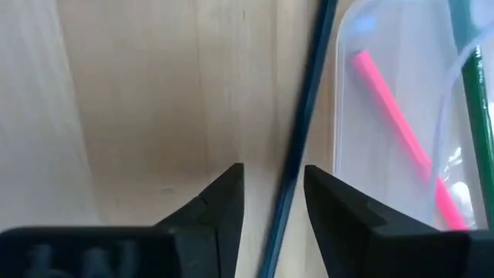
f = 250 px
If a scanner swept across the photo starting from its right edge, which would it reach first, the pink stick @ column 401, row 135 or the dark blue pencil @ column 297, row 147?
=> The pink stick
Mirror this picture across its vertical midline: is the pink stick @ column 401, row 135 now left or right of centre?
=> Left
